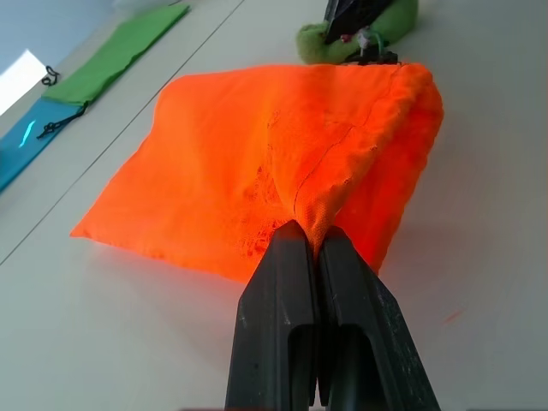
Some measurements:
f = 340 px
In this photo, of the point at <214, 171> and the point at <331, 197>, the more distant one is the point at <214, 171>.
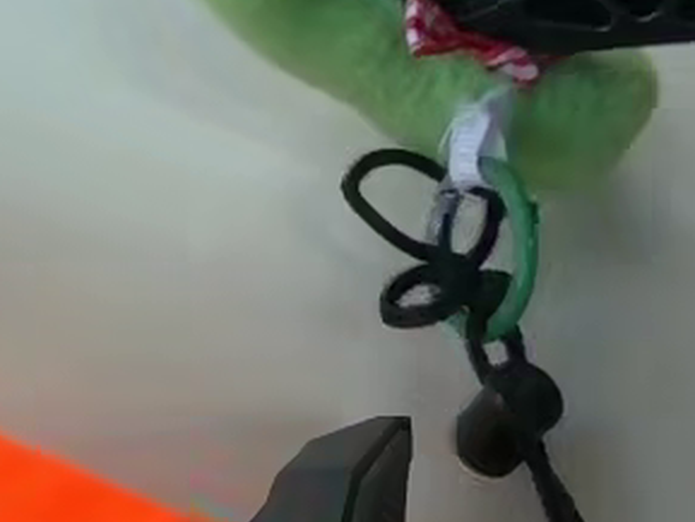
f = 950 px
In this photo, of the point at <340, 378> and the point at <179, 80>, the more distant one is the point at <179, 80>.
